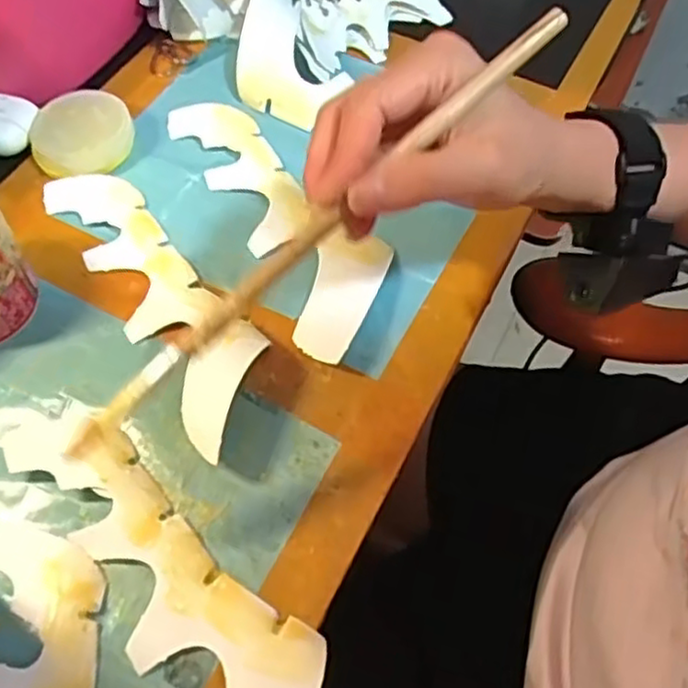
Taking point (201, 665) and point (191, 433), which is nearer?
point (201, 665)

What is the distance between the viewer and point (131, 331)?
41.6 centimetres

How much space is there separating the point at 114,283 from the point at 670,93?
1.038 m

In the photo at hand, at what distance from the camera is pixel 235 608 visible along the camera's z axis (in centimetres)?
34.4

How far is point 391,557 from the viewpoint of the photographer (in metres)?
0.586

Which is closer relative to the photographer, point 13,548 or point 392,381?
point 13,548

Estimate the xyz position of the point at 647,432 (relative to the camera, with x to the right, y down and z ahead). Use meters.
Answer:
(0.245, 0.071, 0.593)

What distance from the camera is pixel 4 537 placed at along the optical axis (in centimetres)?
35.7

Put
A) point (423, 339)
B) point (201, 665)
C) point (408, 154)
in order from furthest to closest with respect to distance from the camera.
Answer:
point (423, 339)
point (201, 665)
point (408, 154)

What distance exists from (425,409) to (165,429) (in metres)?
0.145

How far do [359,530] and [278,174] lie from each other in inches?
9.49

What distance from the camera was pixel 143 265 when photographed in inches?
17.29

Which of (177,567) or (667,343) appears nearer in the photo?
(177,567)

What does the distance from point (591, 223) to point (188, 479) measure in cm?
24.6

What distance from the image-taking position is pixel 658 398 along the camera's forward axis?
583 millimetres

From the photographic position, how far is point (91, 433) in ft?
0.965

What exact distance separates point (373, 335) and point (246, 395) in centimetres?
8.3

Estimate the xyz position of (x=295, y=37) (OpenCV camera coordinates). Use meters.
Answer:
(-0.036, -0.229, 0.519)

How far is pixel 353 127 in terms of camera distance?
11.11 inches

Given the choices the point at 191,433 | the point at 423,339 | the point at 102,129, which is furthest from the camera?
the point at 102,129

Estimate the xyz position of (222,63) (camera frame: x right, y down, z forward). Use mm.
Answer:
(-95, -219, 544)

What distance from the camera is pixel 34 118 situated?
471 mm

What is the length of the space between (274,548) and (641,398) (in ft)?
1.177
